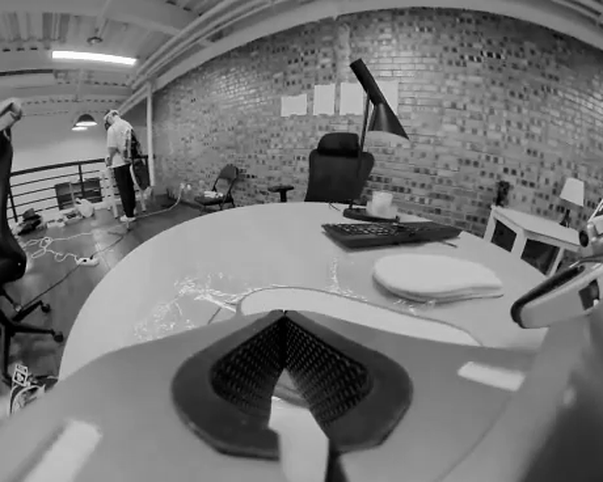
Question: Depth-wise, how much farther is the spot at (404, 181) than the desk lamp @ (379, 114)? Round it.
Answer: How much farther the spot at (404, 181) is than the desk lamp @ (379, 114) from the camera: 3 feet.

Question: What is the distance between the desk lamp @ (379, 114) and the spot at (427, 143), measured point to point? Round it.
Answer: The distance separating the desk lamp @ (379, 114) and the spot at (427, 143) is roughly 4 feet.

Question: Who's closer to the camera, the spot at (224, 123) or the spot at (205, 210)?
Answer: Measured from the camera, the closer of the spot at (224, 123) and the spot at (205, 210) is the spot at (224, 123).

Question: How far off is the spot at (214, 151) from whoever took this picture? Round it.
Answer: The spot at (214, 151) sits 8 feet from the camera.

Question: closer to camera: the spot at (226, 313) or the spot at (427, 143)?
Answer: Between the spot at (226, 313) and the spot at (427, 143), the one closer to the camera is the spot at (226, 313).

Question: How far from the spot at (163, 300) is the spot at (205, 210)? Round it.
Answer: Straight-line distance, the spot at (205, 210) to the spot at (163, 300): 10 feet.

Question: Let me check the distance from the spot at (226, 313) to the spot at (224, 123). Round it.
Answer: In the real scene, the spot at (226, 313) and the spot at (224, 123) are separated by 9 feet, point to point.

